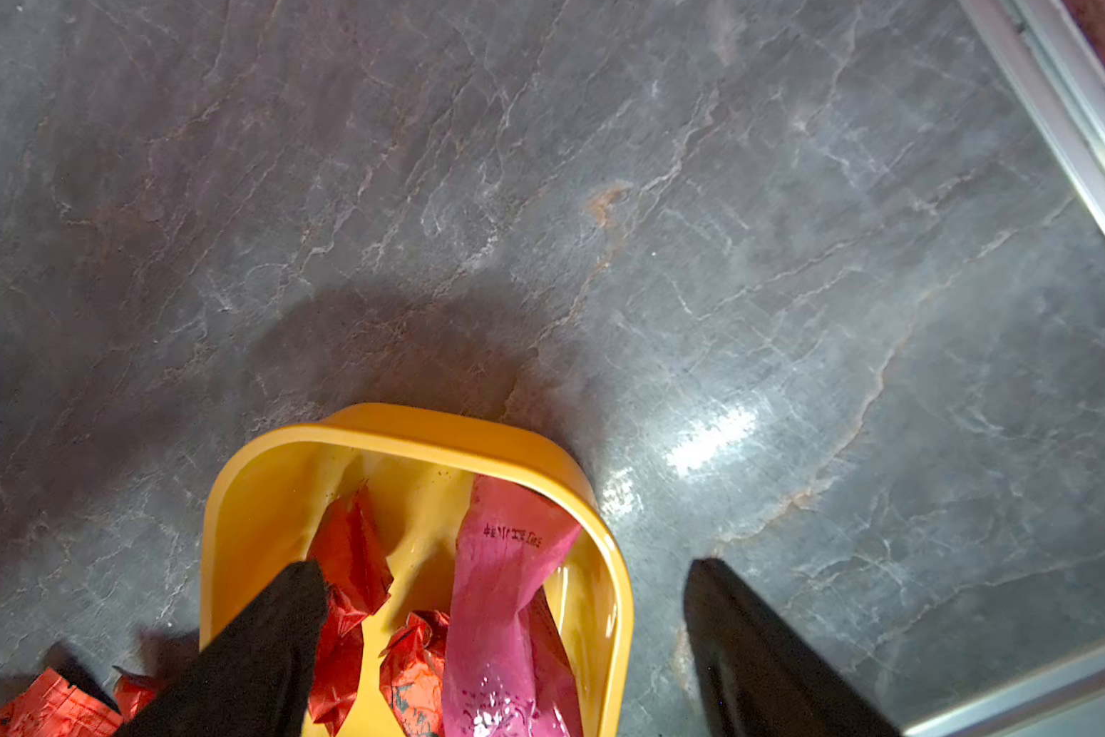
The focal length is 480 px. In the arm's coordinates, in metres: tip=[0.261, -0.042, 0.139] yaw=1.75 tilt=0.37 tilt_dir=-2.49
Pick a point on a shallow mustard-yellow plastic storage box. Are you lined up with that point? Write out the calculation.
Shallow mustard-yellow plastic storage box: at (417, 452)
Spot straight below the gripper: (550, 396)
Offset right in the picture ≈ -0.041 m
Offset up in the picture ≈ -0.003 m
Picture right, in the arm's axes = (cos(yaw), sin(yaw)) = (cos(1.75), sin(1.75)) = (-0.178, 0.984)
Picture up, in the arm's axes = (-sin(yaw), cos(yaw)) = (-0.984, -0.178)
Move = offset right · picture right + offset up · picture up = -0.041 · (-0.178, 0.984) + (-0.003) · (-0.984, -0.178) = (0.010, -0.040) m
Target = tip + move = (0.261, -0.042) + (0.010, -0.040) = (0.271, -0.082) m
Length of the move = √(0.010² + (-0.040)²) = 0.041 m
Lined up (within 0.02 m)? 0.041 ≥ 0.02, so no
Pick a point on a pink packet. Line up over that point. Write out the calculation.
Pink packet: at (507, 672)
Spot straight below the gripper: (550, 396)
Offset right in the picture ≈ -0.009 m
Offset up in the picture ≈ -0.081 m
Picture right, in the arm's axes = (cos(yaw), sin(yaw)) = (cos(1.75), sin(1.75)) = (-0.178, 0.984)
Picture up, in the arm's axes = (-sin(yaw), cos(yaw)) = (-0.984, -0.178)
Move = offset right · picture right + offset up · picture up = -0.009 · (-0.178, 0.984) + (-0.081) · (-0.984, -0.178) = (0.081, 0.006) m
Target = tip + move = (0.261, -0.042) + (0.081, 0.006) = (0.342, -0.036) m
Length of the move = √(0.081² + 0.006²) = 0.081 m
Lined up already (within 0.02 m)? 0.081 ≥ 0.02, so no
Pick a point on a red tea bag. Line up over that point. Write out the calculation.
Red tea bag: at (346, 547)
Spot straight below the gripper: (550, 396)
Offset right in the picture ≈ -0.086 m
Offset up in the picture ≈ -0.059 m
Picture right, in the arm's axes = (cos(yaw), sin(yaw)) = (cos(1.75), sin(1.75)) = (-0.178, 0.984)
Picture up, in the arm's axes = (-sin(yaw), cos(yaw)) = (-0.984, -0.178)
Move = offset right · picture right + offset up · picture up = -0.086 · (-0.178, 0.984) + (-0.059) · (-0.984, -0.178) = (0.073, -0.074) m
Target = tip + move = (0.261, -0.042) + (0.073, -0.074) = (0.334, -0.116) m
Length of the move = √(0.073² + (-0.074)²) = 0.104 m
Lined up already (within 0.02 m)? 0.104 ≥ 0.02, so no
